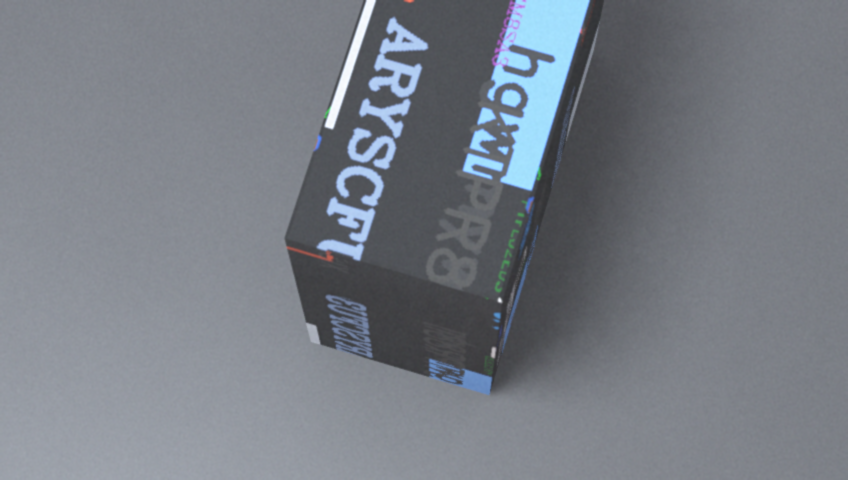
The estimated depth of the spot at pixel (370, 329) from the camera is 474mm.
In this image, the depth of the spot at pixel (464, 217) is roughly 417mm.
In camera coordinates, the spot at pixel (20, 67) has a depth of 527mm.
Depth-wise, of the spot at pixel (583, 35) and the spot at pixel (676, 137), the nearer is the spot at pixel (583, 35).
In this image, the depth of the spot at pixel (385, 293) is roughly 436mm.
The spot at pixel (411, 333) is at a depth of 465mm.
